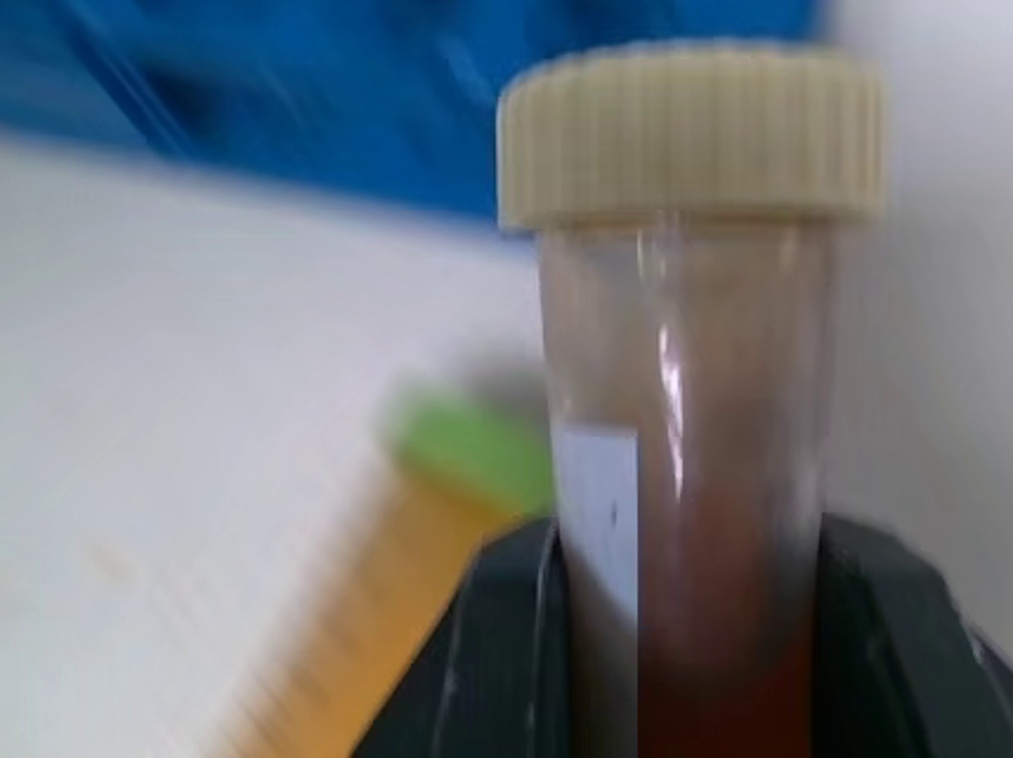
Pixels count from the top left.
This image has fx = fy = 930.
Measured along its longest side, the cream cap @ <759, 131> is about 32mm.
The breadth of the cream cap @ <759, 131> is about 12mm.
